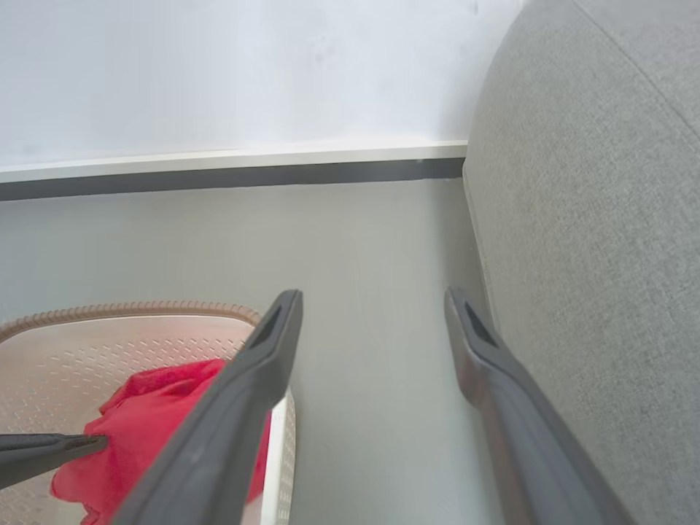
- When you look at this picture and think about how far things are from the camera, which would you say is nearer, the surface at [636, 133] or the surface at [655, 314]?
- the surface at [655, 314]
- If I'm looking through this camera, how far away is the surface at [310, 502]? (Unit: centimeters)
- roughly 34.3 cm
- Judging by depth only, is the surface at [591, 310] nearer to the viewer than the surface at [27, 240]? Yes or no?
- yes
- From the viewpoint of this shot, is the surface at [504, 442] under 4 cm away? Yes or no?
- no
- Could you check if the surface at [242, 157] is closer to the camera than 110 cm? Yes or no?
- yes
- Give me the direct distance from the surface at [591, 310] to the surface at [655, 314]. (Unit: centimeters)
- roughly 3.7 cm
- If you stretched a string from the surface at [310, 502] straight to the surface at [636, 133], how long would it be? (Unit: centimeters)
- roughly 39.2 cm
